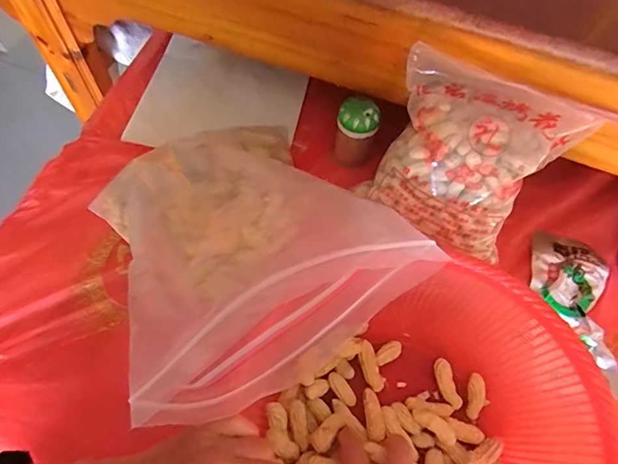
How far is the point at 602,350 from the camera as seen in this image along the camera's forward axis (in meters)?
0.44

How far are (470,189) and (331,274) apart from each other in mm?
165

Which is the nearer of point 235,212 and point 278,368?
point 278,368

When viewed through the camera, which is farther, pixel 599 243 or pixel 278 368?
pixel 599 243

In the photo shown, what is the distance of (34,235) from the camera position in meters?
0.47

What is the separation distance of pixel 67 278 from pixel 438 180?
38.9 cm

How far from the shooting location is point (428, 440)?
393 millimetres

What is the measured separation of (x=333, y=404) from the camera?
400mm

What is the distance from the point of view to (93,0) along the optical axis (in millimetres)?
544

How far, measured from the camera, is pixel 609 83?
1.159 ft

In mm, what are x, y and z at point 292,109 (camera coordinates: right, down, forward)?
(-23, -162, 583)

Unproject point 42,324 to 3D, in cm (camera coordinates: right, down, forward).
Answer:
(-26.6, 9.2, 43.2)

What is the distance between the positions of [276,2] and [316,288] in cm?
29.1

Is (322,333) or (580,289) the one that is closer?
(322,333)

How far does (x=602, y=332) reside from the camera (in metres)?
0.45

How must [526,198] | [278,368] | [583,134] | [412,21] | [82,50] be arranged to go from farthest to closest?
1. [82,50]
2. [526,198]
3. [583,134]
4. [412,21]
5. [278,368]

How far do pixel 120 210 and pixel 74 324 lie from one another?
0.12 metres

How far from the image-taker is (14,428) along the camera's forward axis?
40.4cm

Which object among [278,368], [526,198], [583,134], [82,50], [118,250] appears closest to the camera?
[278,368]

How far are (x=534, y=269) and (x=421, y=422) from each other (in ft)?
0.71

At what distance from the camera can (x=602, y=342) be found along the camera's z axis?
17.65 inches

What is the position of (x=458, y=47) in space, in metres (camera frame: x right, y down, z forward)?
(0.128, -0.158, 0.377)

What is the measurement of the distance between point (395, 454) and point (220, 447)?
0.14m
